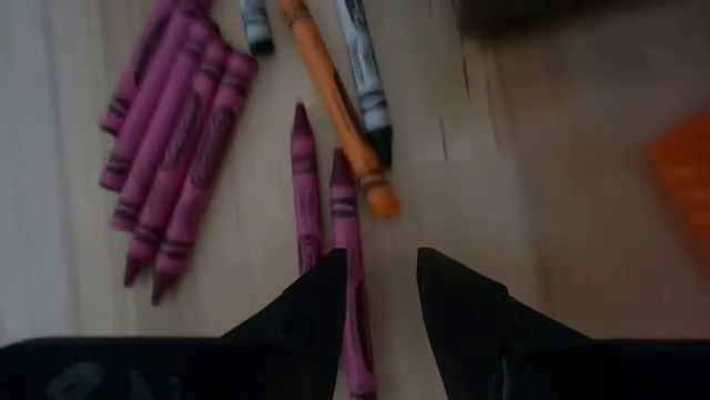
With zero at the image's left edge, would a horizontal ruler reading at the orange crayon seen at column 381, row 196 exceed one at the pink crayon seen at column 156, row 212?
Yes.

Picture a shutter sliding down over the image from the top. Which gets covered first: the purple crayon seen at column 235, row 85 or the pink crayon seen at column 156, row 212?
The purple crayon.

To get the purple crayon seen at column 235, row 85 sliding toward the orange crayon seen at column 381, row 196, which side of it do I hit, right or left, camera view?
Left.

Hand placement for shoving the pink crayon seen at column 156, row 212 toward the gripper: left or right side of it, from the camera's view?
Left.

